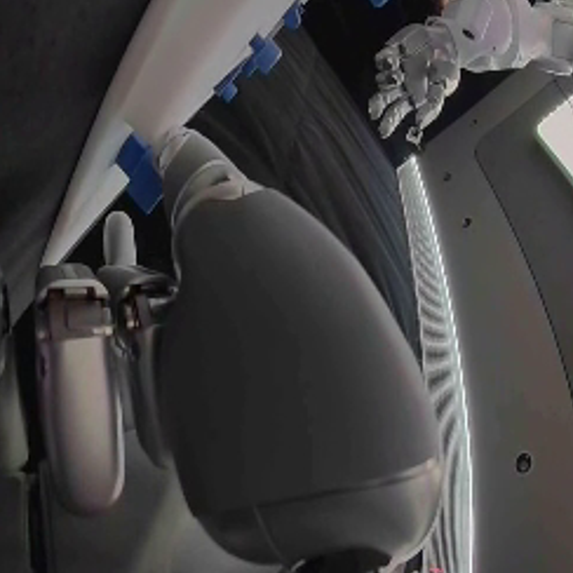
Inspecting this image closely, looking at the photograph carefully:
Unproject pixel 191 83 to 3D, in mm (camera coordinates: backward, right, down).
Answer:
(-76, -24, -44)

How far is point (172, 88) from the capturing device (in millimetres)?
76

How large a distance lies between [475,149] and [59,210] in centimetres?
318.7

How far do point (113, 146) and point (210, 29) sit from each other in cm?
5.8

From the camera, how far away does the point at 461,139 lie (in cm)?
280.2

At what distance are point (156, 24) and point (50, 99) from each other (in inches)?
1.23

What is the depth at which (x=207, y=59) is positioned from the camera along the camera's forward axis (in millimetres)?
72

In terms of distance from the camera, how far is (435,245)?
99.66 inches

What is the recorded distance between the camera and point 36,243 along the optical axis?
0.108m

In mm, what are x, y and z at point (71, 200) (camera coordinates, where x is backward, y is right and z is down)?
(-104, -85, -26)

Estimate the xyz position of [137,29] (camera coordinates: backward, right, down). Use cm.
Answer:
(-6.5, -3.7, -5.4)

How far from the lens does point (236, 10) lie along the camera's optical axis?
63 mm

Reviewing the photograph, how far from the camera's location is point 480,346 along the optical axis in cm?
182.3

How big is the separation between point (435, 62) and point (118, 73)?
46.8cm

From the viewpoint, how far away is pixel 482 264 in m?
2.092

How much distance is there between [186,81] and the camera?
0.245ft

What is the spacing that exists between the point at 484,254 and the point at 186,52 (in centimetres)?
249.3

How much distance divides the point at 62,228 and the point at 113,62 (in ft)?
0.259
